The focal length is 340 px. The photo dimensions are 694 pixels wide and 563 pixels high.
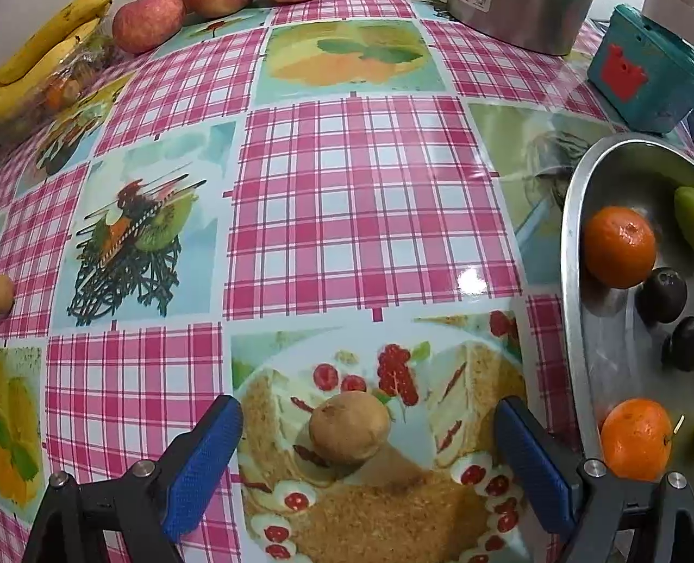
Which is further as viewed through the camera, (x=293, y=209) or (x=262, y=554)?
(x=293, y=209)

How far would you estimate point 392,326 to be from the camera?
0.402 ft

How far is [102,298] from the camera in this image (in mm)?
136

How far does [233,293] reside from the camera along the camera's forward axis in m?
0.131

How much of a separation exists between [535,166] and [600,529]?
6.44 inches

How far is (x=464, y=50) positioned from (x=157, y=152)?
0.218m

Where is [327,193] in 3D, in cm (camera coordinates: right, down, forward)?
(-0.9, -4.0, 14.5)

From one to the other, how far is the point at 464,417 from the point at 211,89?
0.772ft

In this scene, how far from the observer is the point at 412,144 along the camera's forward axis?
0.154 meters

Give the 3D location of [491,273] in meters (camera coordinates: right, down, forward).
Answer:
(0.059, -0.004, 0.128)

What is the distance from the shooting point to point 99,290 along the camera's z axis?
138mm

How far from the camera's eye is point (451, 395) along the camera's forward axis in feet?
0.368

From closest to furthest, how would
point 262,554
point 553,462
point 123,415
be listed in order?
point 553,462
point 262,554
point 123,415

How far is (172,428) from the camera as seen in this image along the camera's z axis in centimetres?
11.3

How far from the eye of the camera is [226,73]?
0.618 feet

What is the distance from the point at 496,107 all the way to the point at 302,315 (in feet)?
0.531

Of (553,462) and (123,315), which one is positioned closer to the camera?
(553,462)

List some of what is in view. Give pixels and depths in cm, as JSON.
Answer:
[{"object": "metal tray", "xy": [574, 282], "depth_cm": 9.1}]
